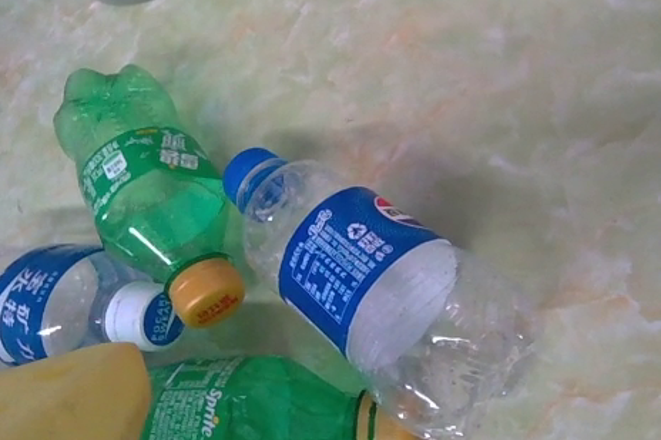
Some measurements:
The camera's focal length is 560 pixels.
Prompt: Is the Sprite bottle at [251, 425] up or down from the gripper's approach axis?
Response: down

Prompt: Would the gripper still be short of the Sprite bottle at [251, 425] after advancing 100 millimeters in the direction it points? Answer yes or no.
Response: No.

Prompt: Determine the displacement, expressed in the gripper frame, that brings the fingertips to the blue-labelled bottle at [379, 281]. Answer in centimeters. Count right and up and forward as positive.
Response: [-1.2, -4.6, 8.1]

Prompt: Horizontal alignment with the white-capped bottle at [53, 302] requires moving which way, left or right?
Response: left

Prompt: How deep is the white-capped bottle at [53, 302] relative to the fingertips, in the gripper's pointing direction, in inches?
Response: 4.9

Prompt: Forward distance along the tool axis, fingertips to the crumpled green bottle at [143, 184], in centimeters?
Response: 15.1

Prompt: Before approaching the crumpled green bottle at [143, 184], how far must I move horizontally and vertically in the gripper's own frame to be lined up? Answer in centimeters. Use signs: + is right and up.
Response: [-12.3, -4.8]

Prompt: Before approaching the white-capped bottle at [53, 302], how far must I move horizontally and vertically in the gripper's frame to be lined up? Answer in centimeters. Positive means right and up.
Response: [-16.3, -9.5]

